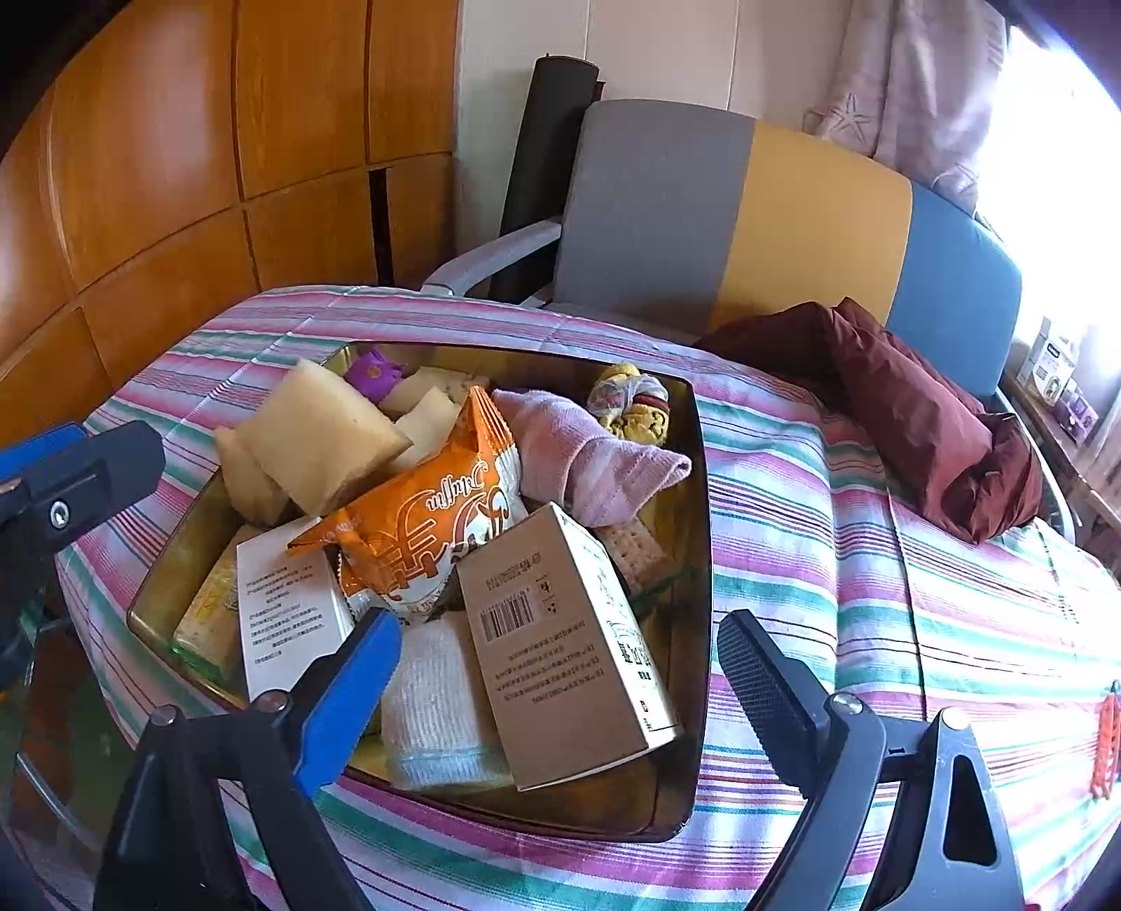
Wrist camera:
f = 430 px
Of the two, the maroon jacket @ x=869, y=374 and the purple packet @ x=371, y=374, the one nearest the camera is the purple packet.
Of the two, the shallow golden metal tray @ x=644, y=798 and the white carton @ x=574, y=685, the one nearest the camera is the white carton.
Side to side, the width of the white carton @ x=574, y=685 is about 60mm.
